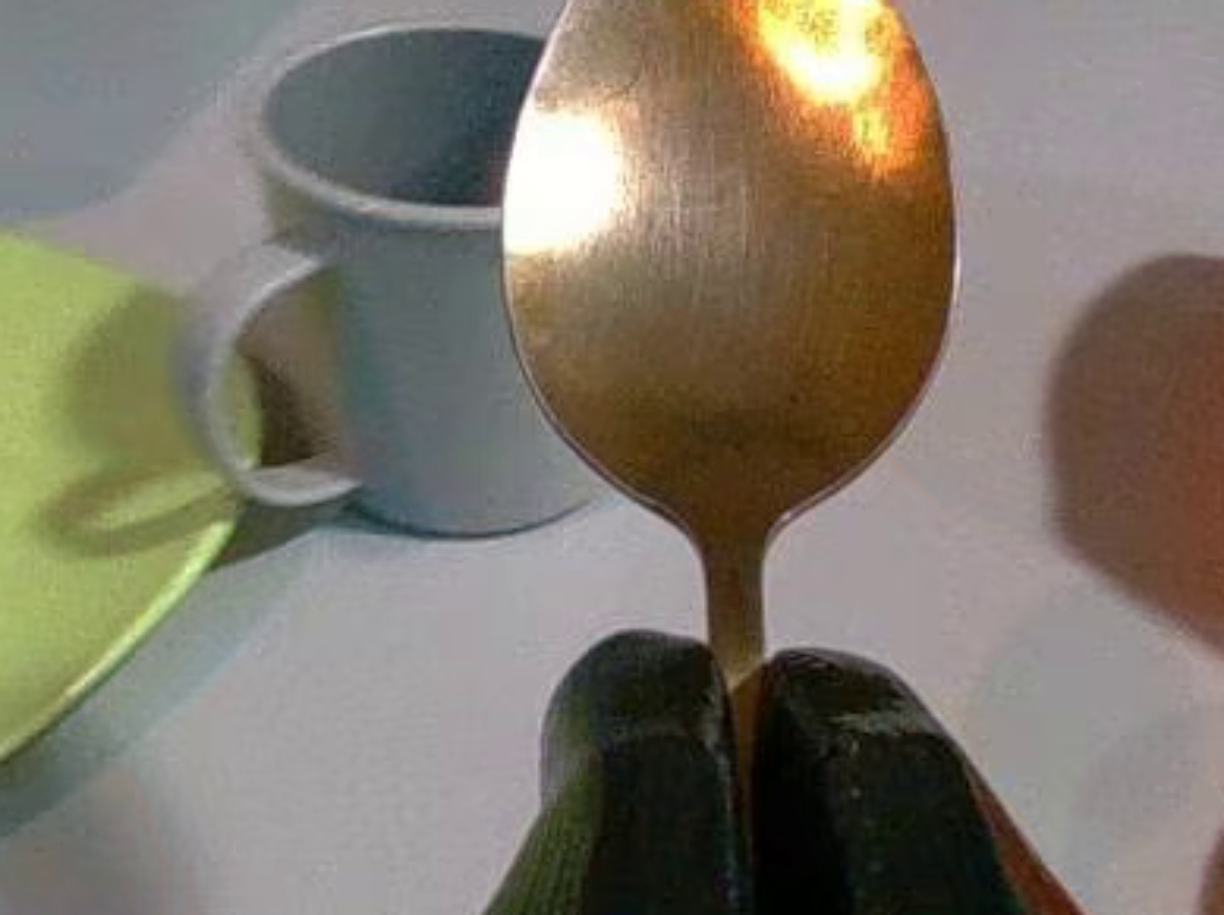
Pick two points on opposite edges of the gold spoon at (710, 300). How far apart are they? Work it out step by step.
Real size ≈ 4.1 cm
Endpoints: (503, 206), (918, 396)
Size in the image = √((918 − 503)² + (396 − 206)²) = 456 px
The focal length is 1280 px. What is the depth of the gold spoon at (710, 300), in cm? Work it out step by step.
Distance from the camera = focal length × real size ÷ size in the image = 1280 × 4.1 ÷ 456 = 11.5 cm
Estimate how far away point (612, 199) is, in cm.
11.4
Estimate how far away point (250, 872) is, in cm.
20.7
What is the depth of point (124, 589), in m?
0.232
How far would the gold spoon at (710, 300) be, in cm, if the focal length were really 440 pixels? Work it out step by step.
Distance from the camera = focal length × real size ÷ size in the image = 440 × 4.1 ÷ 456 = 4.0 cm
